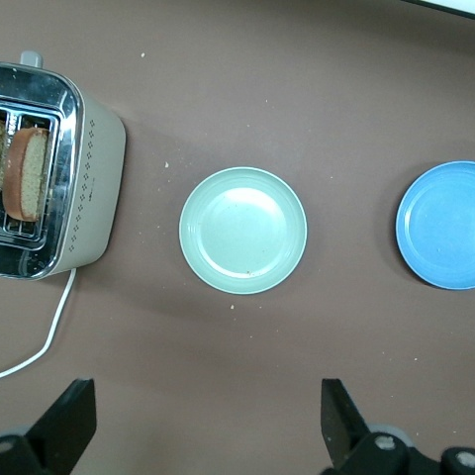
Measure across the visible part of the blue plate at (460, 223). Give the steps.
Real span ≈ 20.0 cm
Opposite edges: (461, 161), (461, 289)
Span in pixels = 289 − 161 = 128 px
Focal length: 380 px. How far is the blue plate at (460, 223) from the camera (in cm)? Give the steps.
Depth = focal length × real span ÷ span in pixels = 380 × 20.0 ÷ 128 = 59.4 cm
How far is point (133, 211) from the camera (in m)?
0.626
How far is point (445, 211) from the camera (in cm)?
60.4
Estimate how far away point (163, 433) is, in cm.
65.1
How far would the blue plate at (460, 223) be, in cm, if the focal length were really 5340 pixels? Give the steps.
Depth = focal length × real span ÷ span in pixels = 5340 × 20.0 ÷ 128 = 834.4 cm
